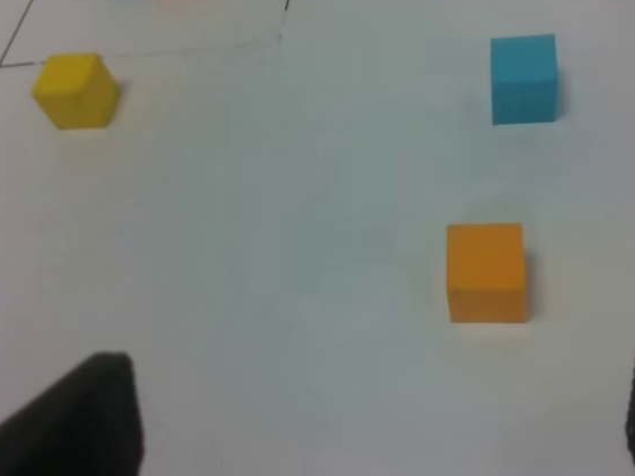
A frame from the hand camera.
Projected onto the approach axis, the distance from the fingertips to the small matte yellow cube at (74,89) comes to 15 inches.
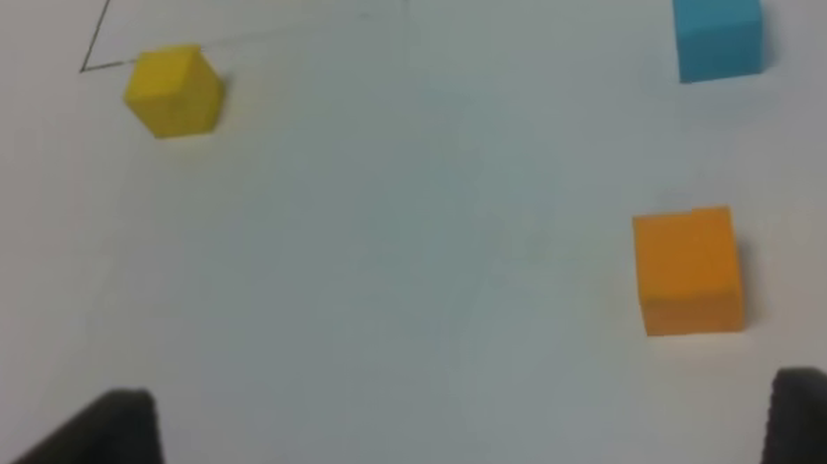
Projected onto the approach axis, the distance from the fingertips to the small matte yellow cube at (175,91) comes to 15 inches.
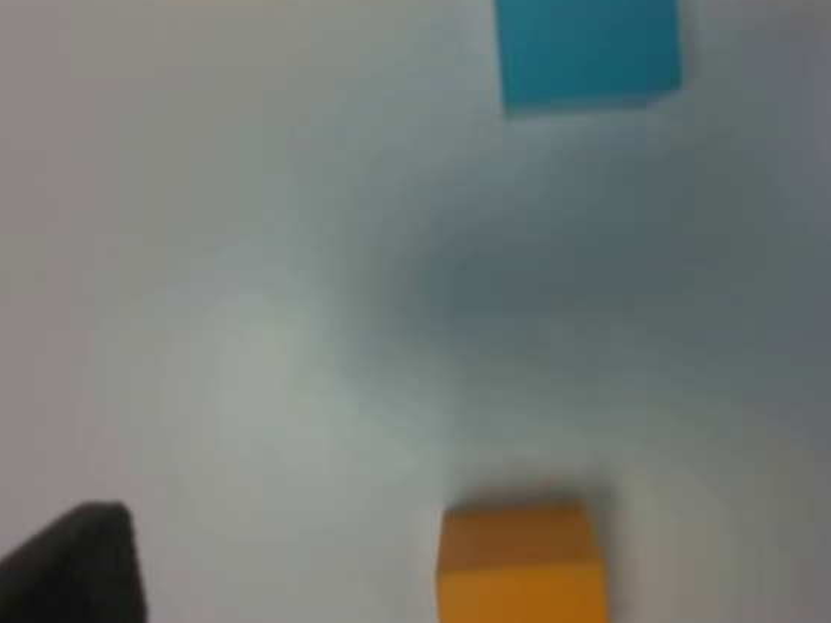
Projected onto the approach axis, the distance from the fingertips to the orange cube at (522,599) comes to 3 inches.
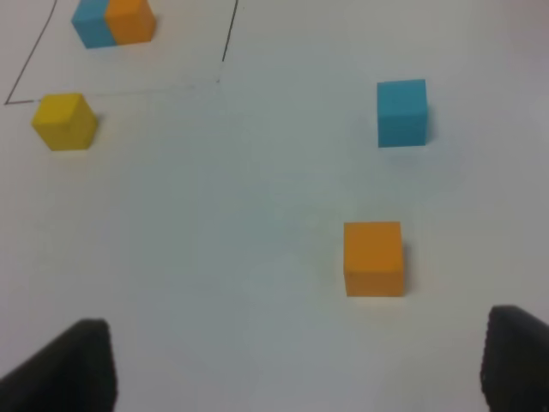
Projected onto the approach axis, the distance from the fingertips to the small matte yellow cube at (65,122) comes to 15 inches.
